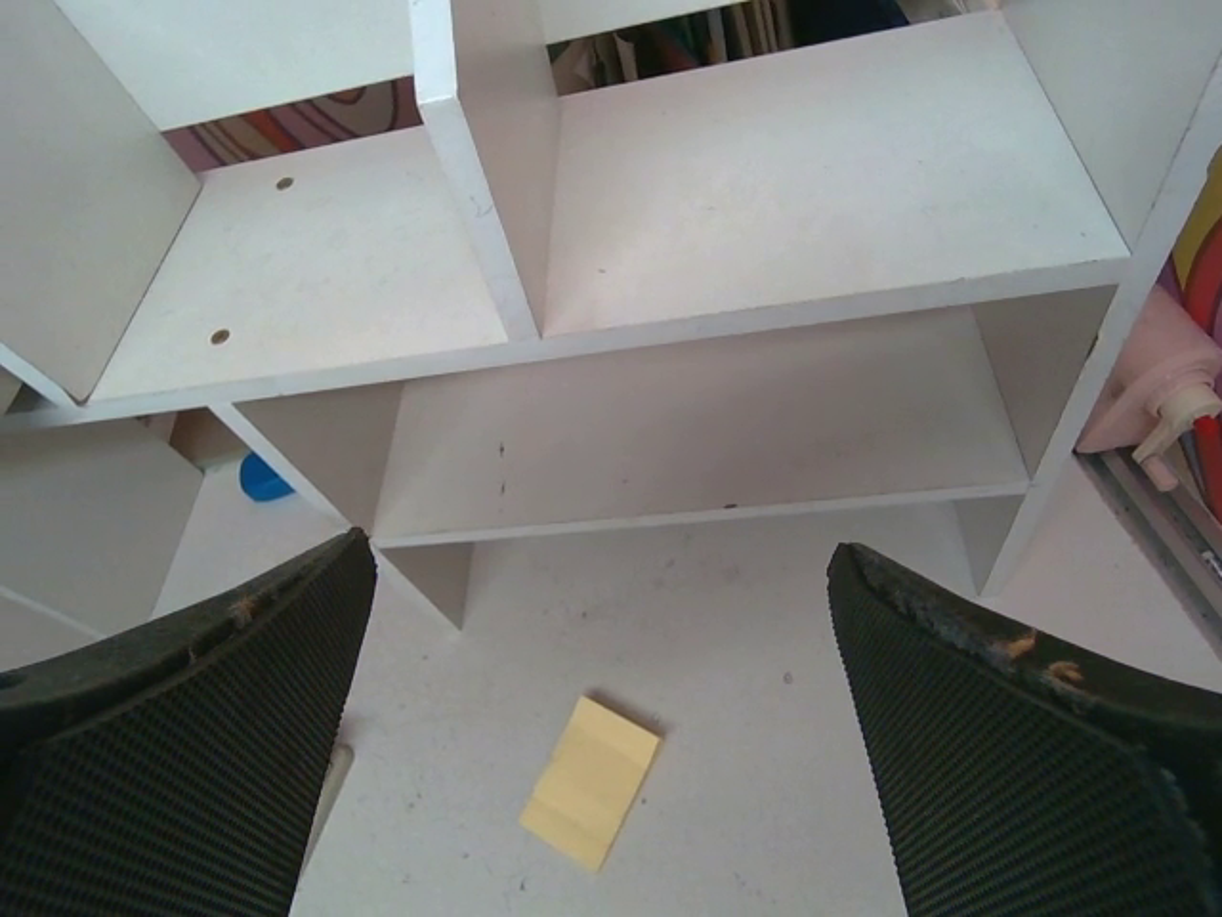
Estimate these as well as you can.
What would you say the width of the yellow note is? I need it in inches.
2.0
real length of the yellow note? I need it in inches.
3.0
